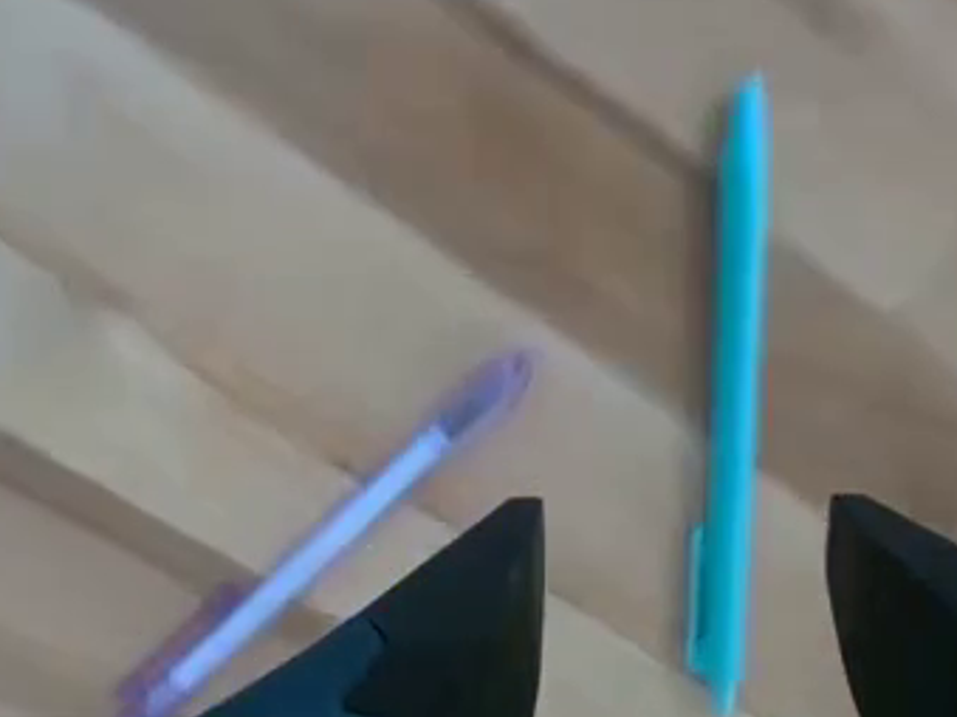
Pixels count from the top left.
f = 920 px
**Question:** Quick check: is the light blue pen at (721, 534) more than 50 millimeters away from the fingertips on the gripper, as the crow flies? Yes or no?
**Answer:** Yes

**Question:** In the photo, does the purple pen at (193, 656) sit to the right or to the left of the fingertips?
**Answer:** Left

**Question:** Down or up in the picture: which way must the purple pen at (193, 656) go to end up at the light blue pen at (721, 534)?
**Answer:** Up

